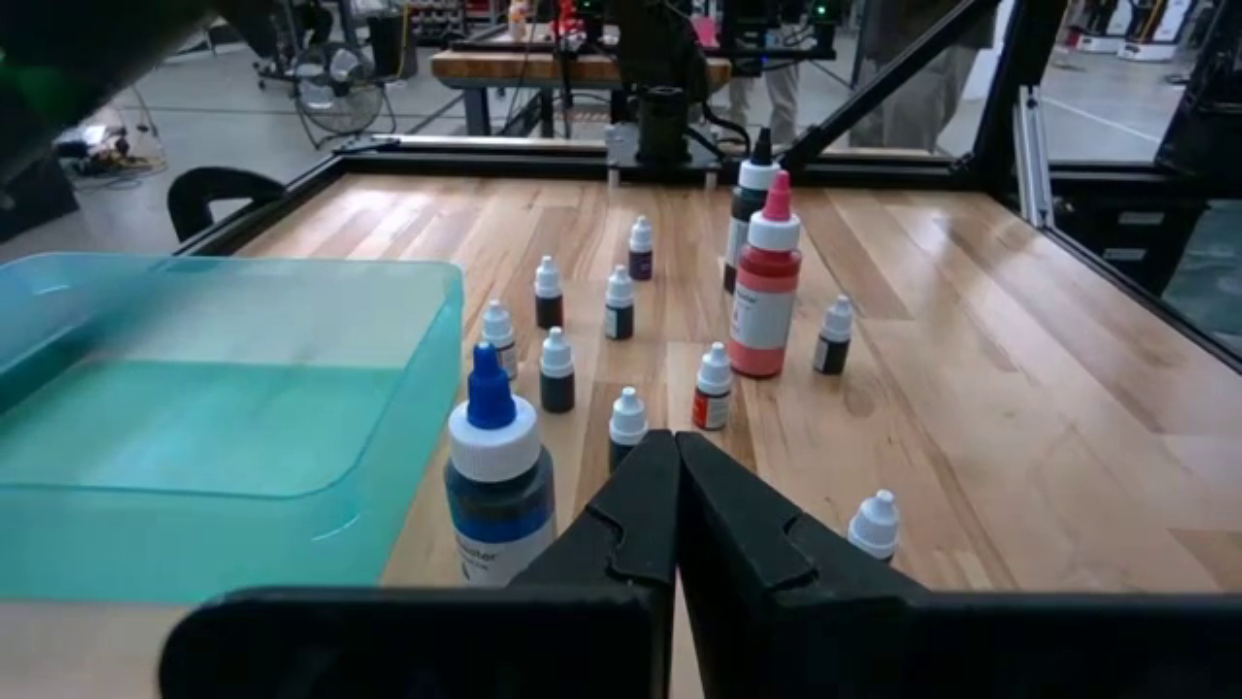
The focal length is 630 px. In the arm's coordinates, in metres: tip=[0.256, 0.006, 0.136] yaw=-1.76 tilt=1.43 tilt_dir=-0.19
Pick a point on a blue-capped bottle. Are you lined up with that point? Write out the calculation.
Blue-capped bottle: pixel (497, 474)
Where the gripper would land if it went straight down: below the image
Error right in the image ~ -0.048 m
Error up in the image ~ 0.058 m
Image right, in the arm's axes = (cos(yaw), sin(yaw)) = (cos(-1.76), sin(-1.76)) = (-0.188, -0.982)
Image up, in the arm's axes = (-sin(yaw), cos(yaw)) = (0.982, -0.188)
Move = error right * image right + error up * image up = -0.048 * (-0.188, -0.982) + 0.058 * (0.982, -0.188) = (0.066, 0.036) m
Goal = tip + move = (0.256, 0.006) + (0.066, 0.036) = (0.322, 0.042) m
Distance to move = sqrt(0.066**2 + 0.036**2) = 0.075 m
Lined up (within 0.02 m)? 0.075 >= 0.02, so no
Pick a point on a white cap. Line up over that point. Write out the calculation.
White cap: pixel (874, 525)
Where the gripper would land if it went straight down: below the image
Error right in the image ~ 0.082 m
Error up in the image ~ 0.091 m
Image right, in the arm's axes = (cos(yaw), sin(yaw)) = (cos(-1.76), sin(-1.76)) = (-0.188, -0.982)
Image up, in the arm's axes = (-sin(yaw), cos(yaw)) = (0.982, -0.188)
Move = error right * image right + error up * image up = 0.082 * (-0.188, -0.982) + 0.091 * (0.982, -0.188) = (0.074, -0.098) m
Goal = tip + move = (0.256, 0.006) + (0.074, -0.098) = (0.330, -0.092) m
Distance to move = sqrt(0.074**2 + (-0.098)**2) = 0.123 m
Lined up already (within 0.02 m)? 0.123 >= 0.02, so no
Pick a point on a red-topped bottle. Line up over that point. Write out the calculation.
Red-topped bottle: pixel (769, 261)
Where the gripper would land if it went straight down: below the image
Error right in the image ~ 0.066 m
Error up in the image ~ 0.241 m
Image right, in the arm's axes = (cos(yaw), sin(yaw)) = (cos(-1.76), sin(-1.76)) = (-0.188, -0.982)
Image up, in the arm's axes = (-sin(yaw), cos(yaw)) = (0.982, -0.188)
Move = error right * image right + error up * image up = 0.066 * (-0.188, -0.982) + 0.241 * (0.982, -0.188) = (0.224, -0.110) m
Goal = tip + move = (0.256, 0.006) + (0.224, -0.110) = (0.480, -0.104) m
Distance to move = sqrt(0.224**2 + (-0.110)**2) = 0.250 m
Lined up already (within 0.02 m)? 0.250 >= 0.02, so no
